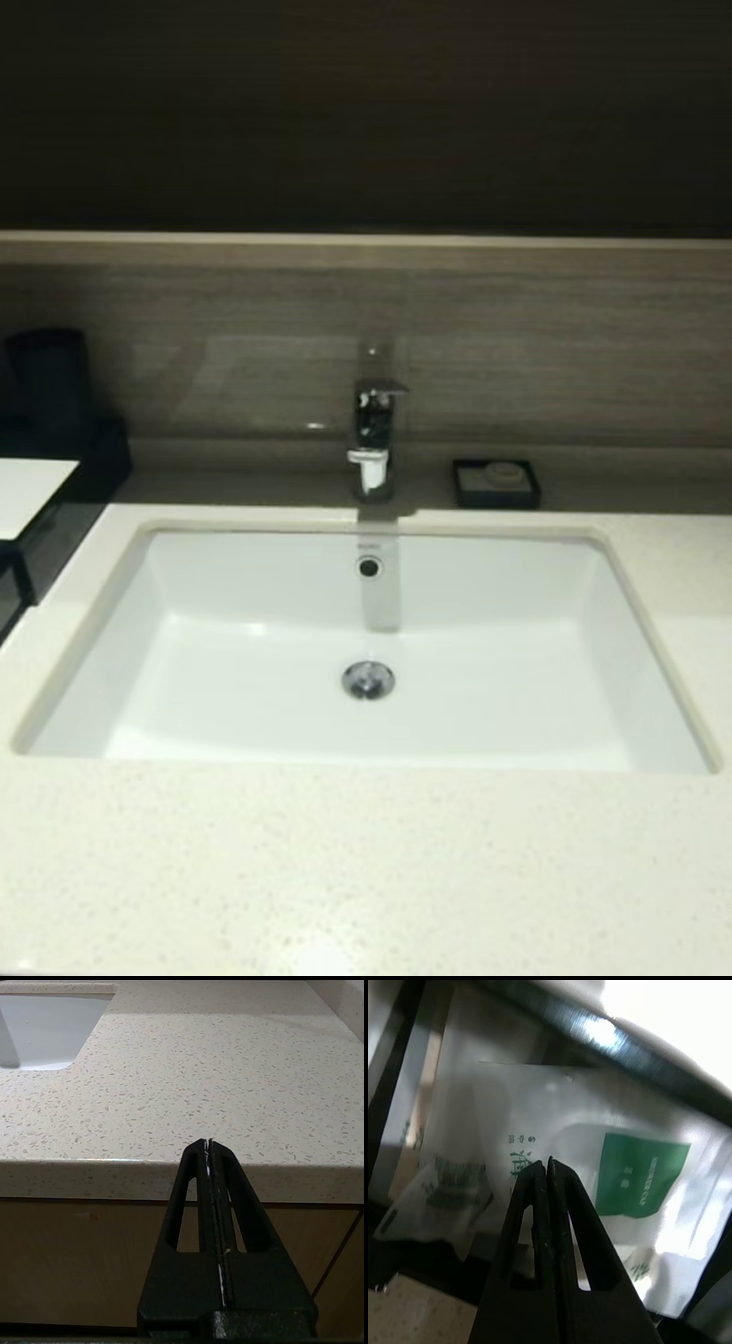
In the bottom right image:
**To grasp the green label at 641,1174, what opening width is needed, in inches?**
1.1 inches

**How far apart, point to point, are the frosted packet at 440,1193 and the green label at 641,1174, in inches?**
2.9 inches

